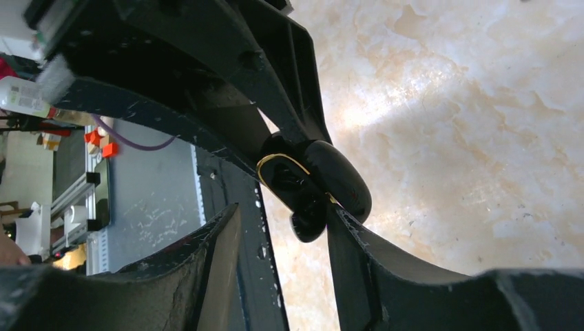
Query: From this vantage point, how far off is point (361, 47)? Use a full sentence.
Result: The picture puts point (361, 47) at a depth of 33.7cm.
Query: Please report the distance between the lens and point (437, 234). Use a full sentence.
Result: Point (437, 234) lies at roughly 26.8cm from the camera.
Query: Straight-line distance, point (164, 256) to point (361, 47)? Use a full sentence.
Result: Taking depth into account, point (164, 256) and point (361, 47) are 32.3cm apart.
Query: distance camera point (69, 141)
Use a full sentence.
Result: Point (69, 141) is at a depth of 339.5cm.
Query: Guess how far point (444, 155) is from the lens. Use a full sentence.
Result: The z-distance from the camera to point (444, 155) is 27.2cm.
